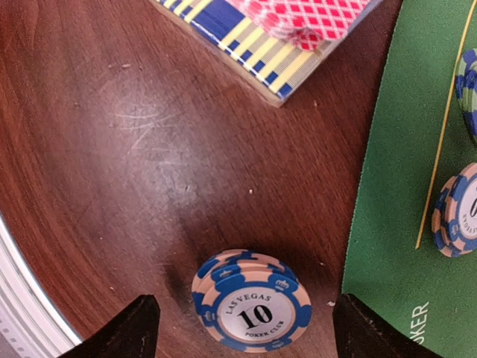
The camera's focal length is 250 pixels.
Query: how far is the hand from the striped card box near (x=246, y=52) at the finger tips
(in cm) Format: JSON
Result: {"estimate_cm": 9.4}
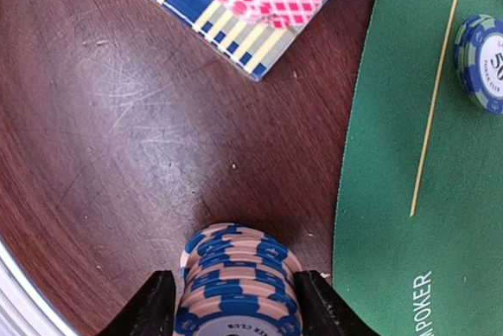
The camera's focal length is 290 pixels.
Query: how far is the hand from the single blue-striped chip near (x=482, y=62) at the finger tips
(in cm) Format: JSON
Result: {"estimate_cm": 12.8}
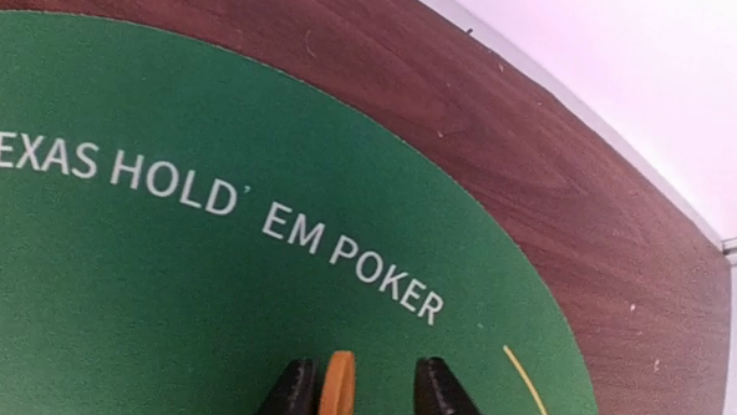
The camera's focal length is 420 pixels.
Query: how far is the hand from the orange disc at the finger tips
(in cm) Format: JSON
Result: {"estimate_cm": 1.5}
